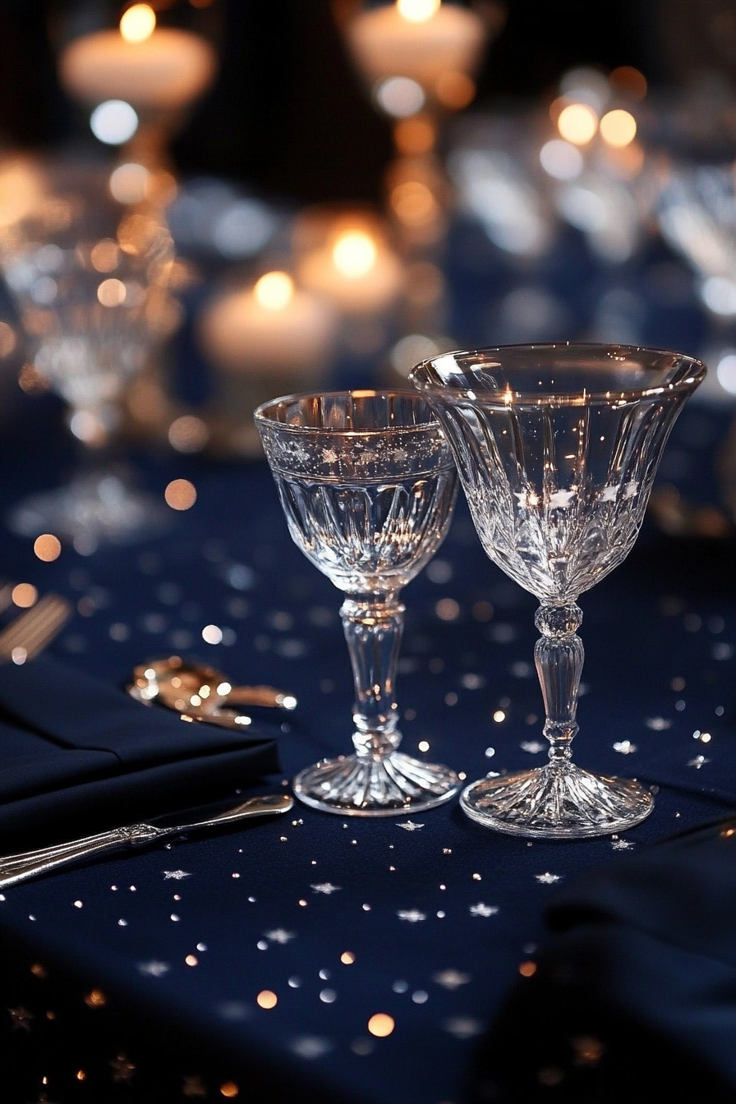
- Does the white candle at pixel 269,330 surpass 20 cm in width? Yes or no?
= no
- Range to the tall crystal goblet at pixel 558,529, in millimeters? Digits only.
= 718
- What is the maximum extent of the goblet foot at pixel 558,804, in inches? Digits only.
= 2.6
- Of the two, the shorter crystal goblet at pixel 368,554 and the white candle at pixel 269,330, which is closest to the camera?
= shorter crystal goblet
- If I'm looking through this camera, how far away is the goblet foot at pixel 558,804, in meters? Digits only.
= 0.732
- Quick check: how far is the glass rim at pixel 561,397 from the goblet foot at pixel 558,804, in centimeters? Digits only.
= 14.4
